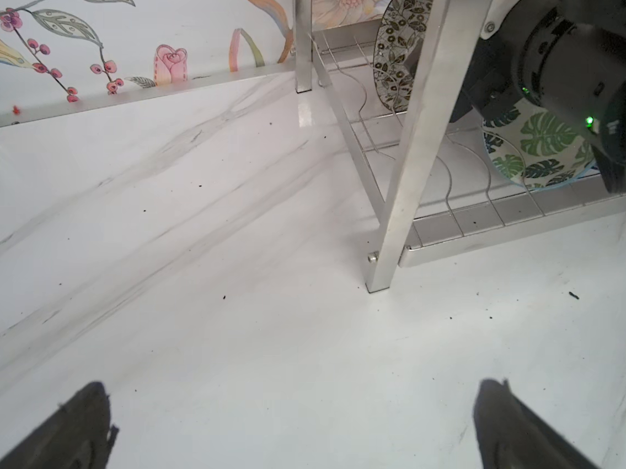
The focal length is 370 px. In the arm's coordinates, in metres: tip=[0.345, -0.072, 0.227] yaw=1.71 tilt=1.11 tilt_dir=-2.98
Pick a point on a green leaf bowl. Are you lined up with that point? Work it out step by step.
Green leaf bowl: at (537, 150)
Spot straight below the gripper: (306, 460)
Gap right in the picture ≈ 0.237 m
Gap up in the picture ≈ 0.230 m
Picture right, in the arm's axes = (cos(yaw), sin(yaw)) = (cos(1.71), sin(1.71)) = (-0.139, 0.990)
Picture up, in the arm's axes = (-sin(yaw), cos(yaw)) = (-0.990, -0.139)
Move = gap right × picture right + gap up × picture up = 0.237 × (-0.139, 0.990) + 0.230 × (-0.990, -0.139) = (-0.261, 0.203) m
Goal = tip + move = (0.345, -0.072) + (-0.261, 0.203) = (0.084, 0.131) m
Length of the move = √((-0.261)² + 0.203²) = 0.331 m
Lined up (within 0.02 m)? 0.331 ≥ 0.02, so no
